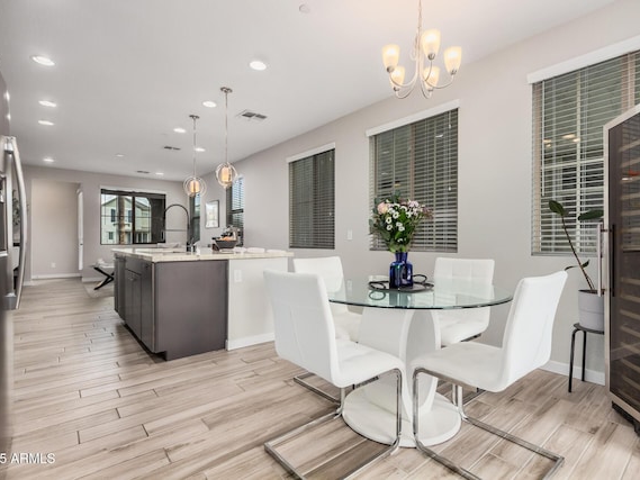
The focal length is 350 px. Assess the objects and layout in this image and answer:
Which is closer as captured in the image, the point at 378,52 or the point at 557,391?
the point at 557,391

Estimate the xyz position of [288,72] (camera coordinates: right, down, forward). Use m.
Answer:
(-0.31, -1.66, 3.48)

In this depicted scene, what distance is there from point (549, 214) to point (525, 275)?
21.3 inches

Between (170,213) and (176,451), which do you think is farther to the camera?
(170,213)

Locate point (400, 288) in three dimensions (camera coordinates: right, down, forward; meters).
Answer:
(0.51, 0.30, 2.16)

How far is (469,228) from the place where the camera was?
324 centimetres

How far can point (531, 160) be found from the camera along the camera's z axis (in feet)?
9.22

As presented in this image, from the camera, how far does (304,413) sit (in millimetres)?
2133

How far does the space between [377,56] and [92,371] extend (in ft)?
11.8

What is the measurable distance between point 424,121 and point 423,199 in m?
0.84

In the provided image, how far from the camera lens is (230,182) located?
13.9 ft

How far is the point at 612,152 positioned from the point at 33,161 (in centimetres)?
968

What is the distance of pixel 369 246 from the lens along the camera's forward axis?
14.2 feet

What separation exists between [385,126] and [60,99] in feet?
12.6

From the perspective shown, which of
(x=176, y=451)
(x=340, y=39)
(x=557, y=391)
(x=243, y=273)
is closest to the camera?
(x=176, y=451)

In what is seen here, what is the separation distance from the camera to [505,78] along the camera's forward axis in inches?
117

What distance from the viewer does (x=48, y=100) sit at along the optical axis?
14.0ft

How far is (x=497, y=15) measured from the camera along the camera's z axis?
8.27ft

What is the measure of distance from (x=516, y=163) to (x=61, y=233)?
1069 cm

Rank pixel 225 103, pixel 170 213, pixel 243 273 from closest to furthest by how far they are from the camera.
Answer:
pixel 243 273, pixel 225 103, pixel 170 213

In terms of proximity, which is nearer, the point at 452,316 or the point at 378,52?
the point at 452,316

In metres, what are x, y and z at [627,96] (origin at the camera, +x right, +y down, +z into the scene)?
(2.17, -1.02, 2.37)

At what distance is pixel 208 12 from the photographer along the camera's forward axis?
101 inches
